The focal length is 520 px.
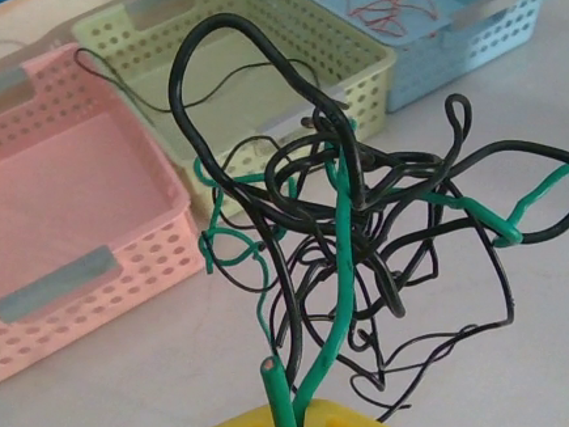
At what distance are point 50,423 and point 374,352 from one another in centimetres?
23.2

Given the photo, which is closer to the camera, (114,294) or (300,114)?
(114,294)

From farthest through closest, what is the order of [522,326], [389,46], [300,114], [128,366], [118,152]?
[118,152] > [389,46] > [300,114] > [128,366] > [522,326]

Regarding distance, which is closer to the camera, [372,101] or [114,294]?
[114,294]

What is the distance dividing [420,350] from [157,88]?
41.4cm

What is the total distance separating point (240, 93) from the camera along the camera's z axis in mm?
565

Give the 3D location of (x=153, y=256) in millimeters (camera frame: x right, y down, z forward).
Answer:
(-95, 31, 373)

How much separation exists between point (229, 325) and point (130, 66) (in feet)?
1.186

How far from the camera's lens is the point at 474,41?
0.496m

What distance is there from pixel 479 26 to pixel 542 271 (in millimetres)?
244

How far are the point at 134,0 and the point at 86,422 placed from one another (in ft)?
1.430

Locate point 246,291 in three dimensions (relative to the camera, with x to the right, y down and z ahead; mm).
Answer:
(-30, 61, 400)

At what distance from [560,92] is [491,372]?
11.96 inches

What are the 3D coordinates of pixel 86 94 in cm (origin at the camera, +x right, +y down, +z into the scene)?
(-21.2, -12.7, 55.9)

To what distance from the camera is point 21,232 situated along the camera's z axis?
47.6 cm

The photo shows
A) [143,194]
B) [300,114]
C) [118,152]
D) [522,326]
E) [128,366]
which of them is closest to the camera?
[522,326]

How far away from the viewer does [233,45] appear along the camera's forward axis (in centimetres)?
62.9

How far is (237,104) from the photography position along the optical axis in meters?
0.553

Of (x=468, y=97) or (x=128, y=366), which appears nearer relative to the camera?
(x=128, y=366)

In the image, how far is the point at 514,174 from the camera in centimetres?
43.6

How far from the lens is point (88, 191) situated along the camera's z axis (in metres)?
0.498

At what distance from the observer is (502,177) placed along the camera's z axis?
436 mm

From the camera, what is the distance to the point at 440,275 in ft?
1.257
